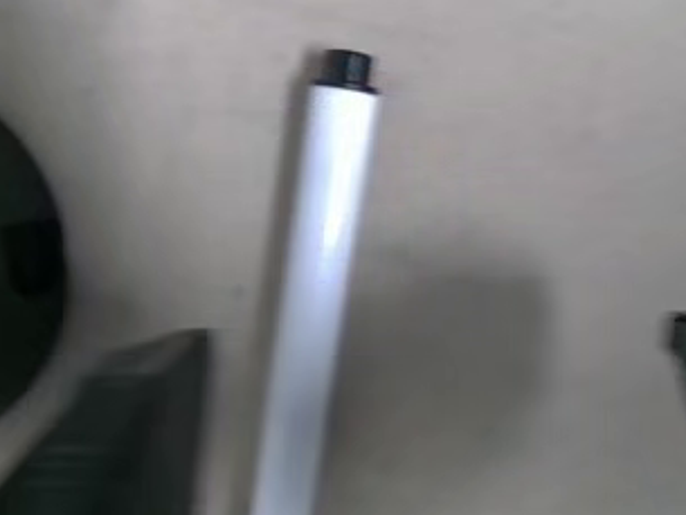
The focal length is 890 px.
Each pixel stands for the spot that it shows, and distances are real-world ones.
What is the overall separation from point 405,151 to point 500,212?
1.6 cm

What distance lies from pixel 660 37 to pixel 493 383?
2.07 inches

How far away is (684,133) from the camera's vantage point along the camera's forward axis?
0.395ft

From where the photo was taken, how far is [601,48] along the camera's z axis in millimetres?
120

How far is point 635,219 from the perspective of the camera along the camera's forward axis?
0.401 feet

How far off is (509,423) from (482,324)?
15 millimetres

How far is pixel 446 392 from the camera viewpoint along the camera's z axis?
12.7 centimetres

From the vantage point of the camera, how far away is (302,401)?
0.125m

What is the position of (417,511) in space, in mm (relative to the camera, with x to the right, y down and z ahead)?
(11, 37, 130)

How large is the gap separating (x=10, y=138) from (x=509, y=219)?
72 millimetres

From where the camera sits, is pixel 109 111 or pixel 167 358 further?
pixel 109 111

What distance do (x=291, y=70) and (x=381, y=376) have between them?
1.77 inches

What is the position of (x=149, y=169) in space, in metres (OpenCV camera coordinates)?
(-0.027, -0.012, 0.126)

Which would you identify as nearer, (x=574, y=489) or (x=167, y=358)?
(x=167, y=358)

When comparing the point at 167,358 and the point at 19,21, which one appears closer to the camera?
the point at 167,358

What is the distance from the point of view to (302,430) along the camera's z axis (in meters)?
0.126

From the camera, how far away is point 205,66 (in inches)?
4.87

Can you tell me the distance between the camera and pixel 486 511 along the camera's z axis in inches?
5.05

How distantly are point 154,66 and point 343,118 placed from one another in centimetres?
2.9

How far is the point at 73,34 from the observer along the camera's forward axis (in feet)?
0.411

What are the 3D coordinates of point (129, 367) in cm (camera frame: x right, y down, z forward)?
(-2.1, 1.1, 8.7)
